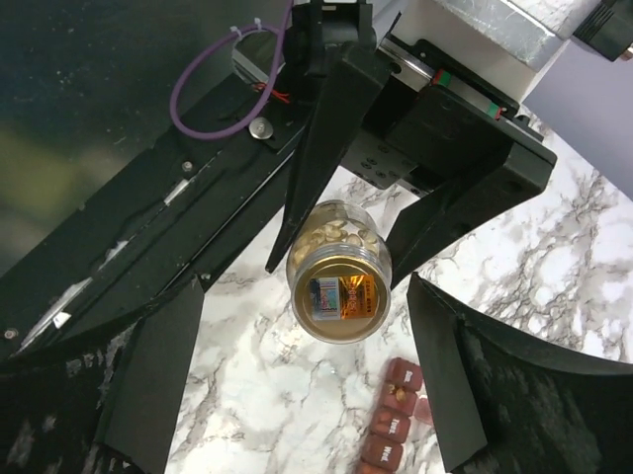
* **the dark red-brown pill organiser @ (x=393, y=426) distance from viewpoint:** 418mm.
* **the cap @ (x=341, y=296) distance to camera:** 153mm.
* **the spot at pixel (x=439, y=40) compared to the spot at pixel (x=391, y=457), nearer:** The spot at pixel (x=439, y=40).
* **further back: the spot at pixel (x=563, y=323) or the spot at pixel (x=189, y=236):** The spot at pixel (x=563, y=323).
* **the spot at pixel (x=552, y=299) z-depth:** 537mm.
